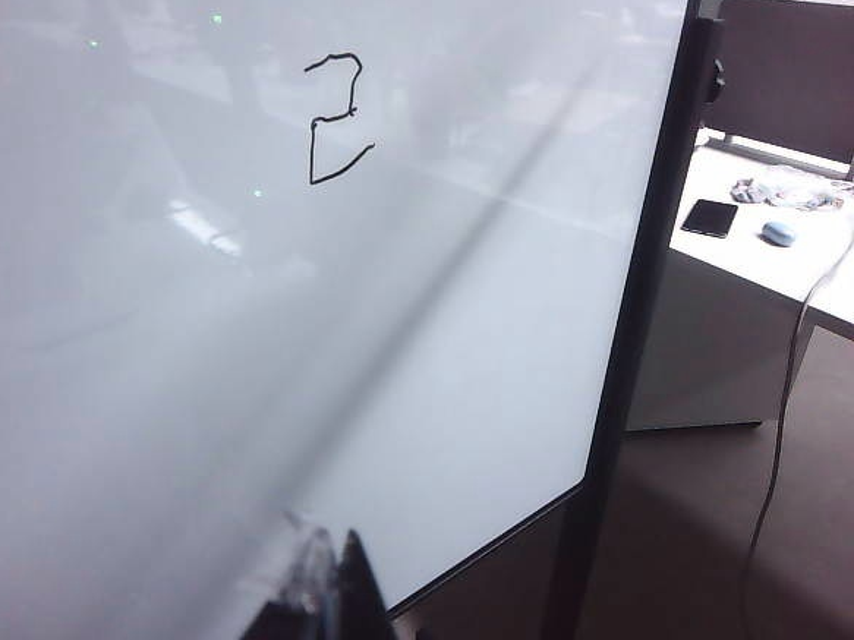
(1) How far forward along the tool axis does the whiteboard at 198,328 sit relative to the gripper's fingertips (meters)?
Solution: Ignoring sideways offset, the whiteboard at 198,328 is ahead of the fingertips along the tool axis by 0.225 m.
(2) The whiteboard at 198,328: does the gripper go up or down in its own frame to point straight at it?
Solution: To aim directly at the whiteboard at 198,328, the end effector must shift, in its own frame, down.
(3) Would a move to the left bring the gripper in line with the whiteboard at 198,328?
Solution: Yes.
